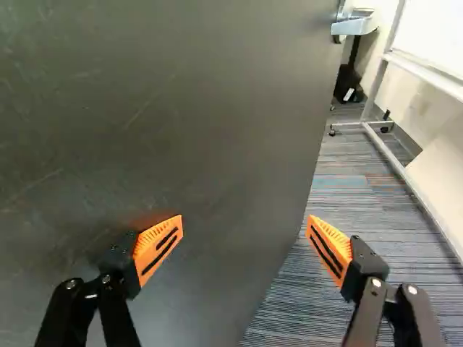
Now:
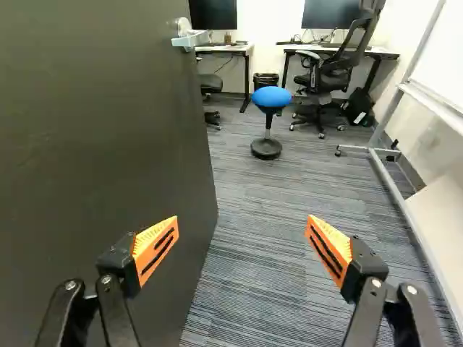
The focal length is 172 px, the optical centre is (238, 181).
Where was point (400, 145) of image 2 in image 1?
[392, 115]
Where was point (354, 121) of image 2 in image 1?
[344, 99]
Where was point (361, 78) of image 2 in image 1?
[346, 54]
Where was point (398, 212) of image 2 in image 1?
[399, 181]
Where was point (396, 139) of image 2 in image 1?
[387, 110]
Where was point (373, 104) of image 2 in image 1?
[360, 79]
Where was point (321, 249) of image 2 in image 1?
on the gripper
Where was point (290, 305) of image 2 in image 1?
[308, 284]
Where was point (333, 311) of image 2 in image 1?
hidden
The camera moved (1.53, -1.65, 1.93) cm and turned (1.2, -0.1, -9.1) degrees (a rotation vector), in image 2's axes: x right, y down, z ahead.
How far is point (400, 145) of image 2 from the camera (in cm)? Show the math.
Match in image 1: (392, 115)
Lens distortion: small
Without the rotation = (392, 115) rotated by (-1.2, 0.1, 9.1) degrees = (400, 144)
Disparity in y = 144 - 145 = -1 px, too small to triangulate
Depth by eye ≈ 162.4 cm
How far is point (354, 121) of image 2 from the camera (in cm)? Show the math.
Match in image 1: (344, 99)
Lens distortion: small
Without the rotation = (344, 99) rotated by (-1.2, 0.1, 9.1) degrees = (355, 121)
Disparity in x = 355 - 354 = 1 px, too small to triangulate
Depth by eye ≈ 214.1 cm
